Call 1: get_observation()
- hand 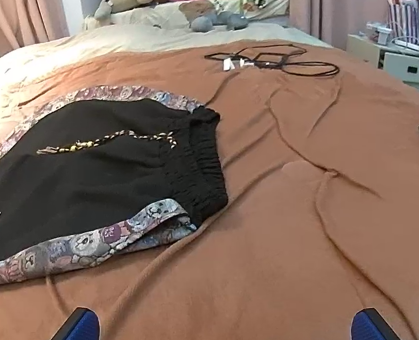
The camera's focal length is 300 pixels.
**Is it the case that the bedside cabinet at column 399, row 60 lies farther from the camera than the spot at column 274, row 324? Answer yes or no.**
yes

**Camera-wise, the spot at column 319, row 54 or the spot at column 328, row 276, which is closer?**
the spot at column 328, row 276

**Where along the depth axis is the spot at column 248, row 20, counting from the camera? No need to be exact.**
157 centimeters

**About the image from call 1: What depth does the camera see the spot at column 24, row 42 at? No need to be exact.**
145 centimeters

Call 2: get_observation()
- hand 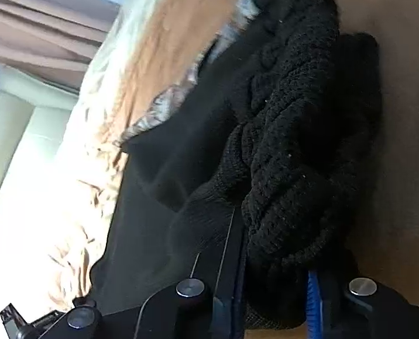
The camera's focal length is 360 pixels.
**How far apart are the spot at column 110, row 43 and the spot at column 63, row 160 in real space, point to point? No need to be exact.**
44 centimeters

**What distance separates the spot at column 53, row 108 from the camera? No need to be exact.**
170 centimeters

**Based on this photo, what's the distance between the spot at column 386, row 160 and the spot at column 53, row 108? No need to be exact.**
180 centimeters

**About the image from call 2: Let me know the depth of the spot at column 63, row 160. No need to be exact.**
112 centimeters

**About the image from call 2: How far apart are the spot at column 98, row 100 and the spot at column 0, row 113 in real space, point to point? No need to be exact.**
78 centimeters

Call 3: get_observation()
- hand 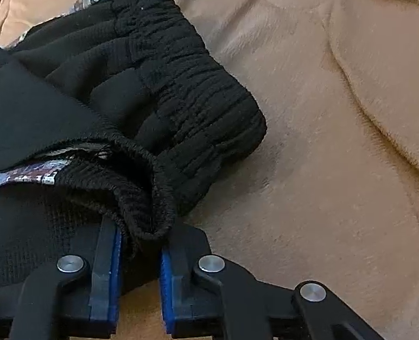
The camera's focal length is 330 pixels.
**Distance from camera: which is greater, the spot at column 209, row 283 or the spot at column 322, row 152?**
the spot at column 322, row 152

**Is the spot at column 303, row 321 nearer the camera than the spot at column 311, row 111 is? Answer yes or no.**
yes

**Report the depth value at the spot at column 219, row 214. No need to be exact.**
17 centimeters

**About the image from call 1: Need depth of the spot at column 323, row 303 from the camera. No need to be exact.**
22 centimeters

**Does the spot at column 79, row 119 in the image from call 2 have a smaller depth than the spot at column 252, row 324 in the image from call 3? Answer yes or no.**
no

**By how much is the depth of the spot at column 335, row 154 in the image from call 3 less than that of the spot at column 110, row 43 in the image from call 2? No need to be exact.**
107 centimeters

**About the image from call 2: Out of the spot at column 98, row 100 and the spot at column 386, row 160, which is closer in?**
the spot at column 386, row 160

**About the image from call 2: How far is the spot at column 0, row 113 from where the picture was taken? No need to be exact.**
154 centimeters

